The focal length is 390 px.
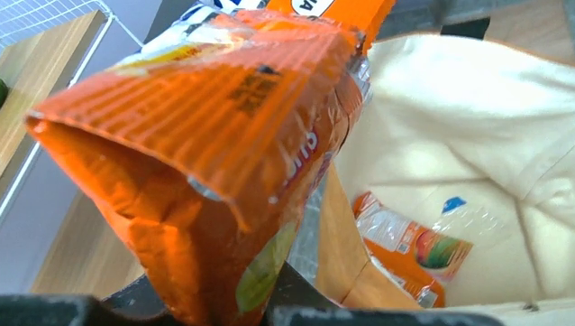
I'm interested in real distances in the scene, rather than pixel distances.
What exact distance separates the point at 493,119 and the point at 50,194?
0.512 metres

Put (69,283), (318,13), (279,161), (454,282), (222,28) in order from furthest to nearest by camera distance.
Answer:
(454,282) > (69,283) > (318,13) > (222,28) > (279,161)

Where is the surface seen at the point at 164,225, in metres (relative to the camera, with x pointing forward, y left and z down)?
(0.051, 0.017, 0.008)

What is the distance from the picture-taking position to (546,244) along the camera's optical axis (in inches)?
17.66

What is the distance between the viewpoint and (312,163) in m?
0.075

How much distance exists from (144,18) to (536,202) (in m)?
0.630

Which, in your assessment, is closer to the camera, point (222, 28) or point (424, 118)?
point (222, 28)

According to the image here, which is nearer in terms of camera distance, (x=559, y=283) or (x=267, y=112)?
(x=267, y=112)

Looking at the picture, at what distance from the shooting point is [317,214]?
61.5 centimetres

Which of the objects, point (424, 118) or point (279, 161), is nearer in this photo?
point (279, 161)

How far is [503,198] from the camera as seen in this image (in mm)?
502

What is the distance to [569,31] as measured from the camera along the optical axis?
23.08 inches

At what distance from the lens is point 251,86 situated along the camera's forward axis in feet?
0.210

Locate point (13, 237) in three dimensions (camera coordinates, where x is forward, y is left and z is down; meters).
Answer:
(0.438, 0.334, 0.089)

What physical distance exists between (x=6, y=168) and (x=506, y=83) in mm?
396

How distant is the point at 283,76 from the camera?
0.069 m

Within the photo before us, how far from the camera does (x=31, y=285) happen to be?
453 mm

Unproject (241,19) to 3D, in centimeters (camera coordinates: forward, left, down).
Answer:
(9.0, 1.1, -3.3)

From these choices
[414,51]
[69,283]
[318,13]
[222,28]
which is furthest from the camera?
[69,283]

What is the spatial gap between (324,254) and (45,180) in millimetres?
367

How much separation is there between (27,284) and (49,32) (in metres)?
0.310

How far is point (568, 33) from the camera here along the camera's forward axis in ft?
1.908
